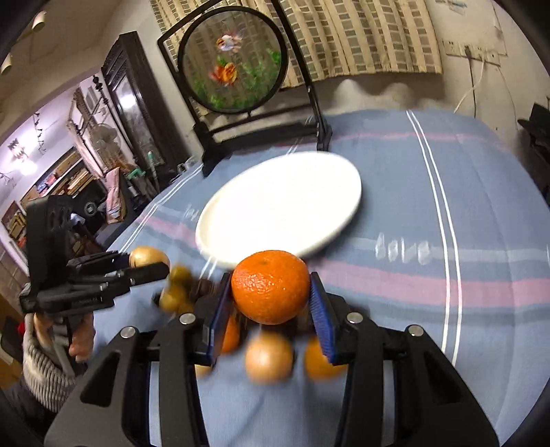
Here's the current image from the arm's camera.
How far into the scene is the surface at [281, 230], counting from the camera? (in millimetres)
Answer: Around 287 mm
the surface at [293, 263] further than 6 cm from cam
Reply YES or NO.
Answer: YES
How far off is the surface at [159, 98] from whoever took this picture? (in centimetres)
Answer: Around 127.5 cm
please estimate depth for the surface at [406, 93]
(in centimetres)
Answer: Around 71.4 cm
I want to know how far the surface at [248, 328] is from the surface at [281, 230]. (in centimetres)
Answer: Around 13.9 cm
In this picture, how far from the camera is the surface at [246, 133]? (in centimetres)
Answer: Around 53.2 cm
